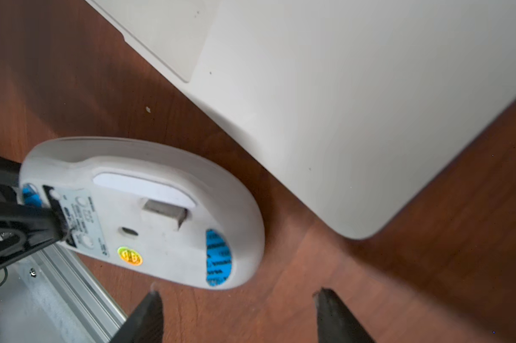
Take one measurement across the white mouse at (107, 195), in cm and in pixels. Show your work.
True span ≈ 10.2 cm
Edges: (20, 171), (263, 240)
Span in the image = √((263 - 20)² + (240 - 171)²) = 253 px
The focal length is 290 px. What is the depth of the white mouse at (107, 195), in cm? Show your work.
Distance = focal length · true span / span in the image = 290 · 10.2 / 253 = 11.7 cm
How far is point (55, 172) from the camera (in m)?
0.113
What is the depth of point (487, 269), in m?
0.087
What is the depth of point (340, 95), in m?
0.088
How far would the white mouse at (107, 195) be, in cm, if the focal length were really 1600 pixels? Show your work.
Distance = focal length · true span / span in the image = 1600 · 10.2 / 253 = 64.5 cm
